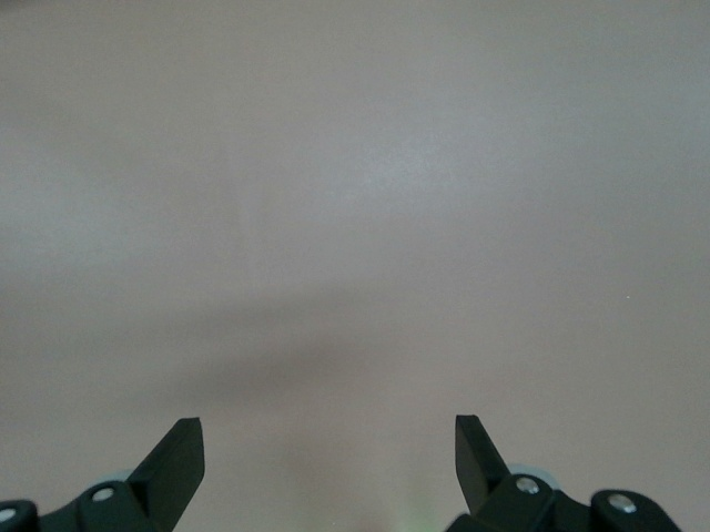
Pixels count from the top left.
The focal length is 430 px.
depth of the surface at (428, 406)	68.5 cm.
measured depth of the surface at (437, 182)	64.2 cm.
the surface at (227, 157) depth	63.7 cm.
